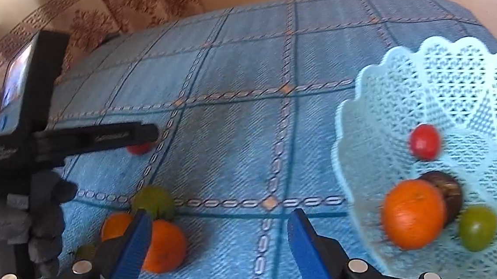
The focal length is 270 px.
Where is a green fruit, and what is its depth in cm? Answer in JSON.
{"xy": [155, 201], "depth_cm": 20.0}
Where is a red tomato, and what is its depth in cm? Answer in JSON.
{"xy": [425, 141], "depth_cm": 15.1}
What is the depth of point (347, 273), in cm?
7.0
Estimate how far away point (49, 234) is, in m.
0.17
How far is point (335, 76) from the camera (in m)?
0.25
